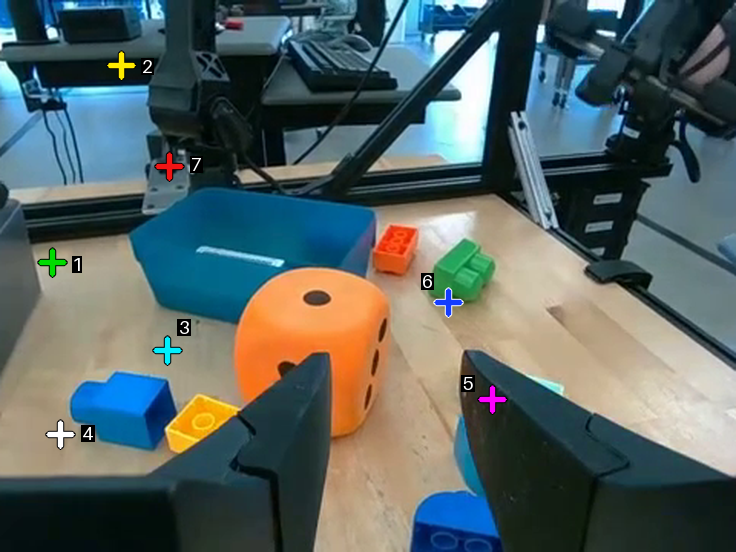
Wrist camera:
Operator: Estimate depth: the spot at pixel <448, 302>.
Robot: 44.5 cm
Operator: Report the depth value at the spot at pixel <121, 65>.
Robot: 84.3 cm
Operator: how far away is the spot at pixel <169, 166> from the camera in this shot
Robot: 63.7 cm
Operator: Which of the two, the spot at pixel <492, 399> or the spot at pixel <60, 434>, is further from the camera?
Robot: the spot at pixel <60, 434>
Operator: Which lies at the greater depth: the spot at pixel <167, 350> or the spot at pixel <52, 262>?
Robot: the spot at pixel <52, 262>
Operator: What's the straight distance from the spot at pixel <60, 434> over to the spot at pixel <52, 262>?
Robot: 25.1 cm
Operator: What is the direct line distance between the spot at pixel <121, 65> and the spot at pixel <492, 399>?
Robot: 96.2 cm
